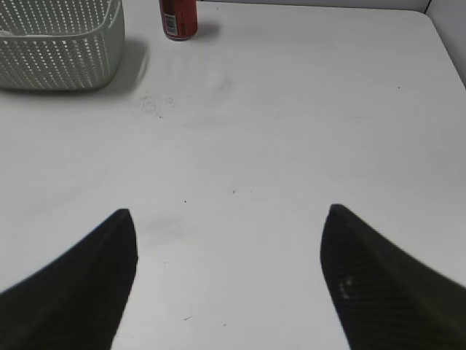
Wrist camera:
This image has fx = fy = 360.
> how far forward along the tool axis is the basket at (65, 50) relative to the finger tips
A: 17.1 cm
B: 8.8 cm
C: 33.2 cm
C
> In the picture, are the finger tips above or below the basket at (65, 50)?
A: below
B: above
A
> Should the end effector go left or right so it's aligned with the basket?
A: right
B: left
B
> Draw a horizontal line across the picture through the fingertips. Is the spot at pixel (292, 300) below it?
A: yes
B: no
A
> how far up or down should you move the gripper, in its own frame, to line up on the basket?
up: 1.8 cm
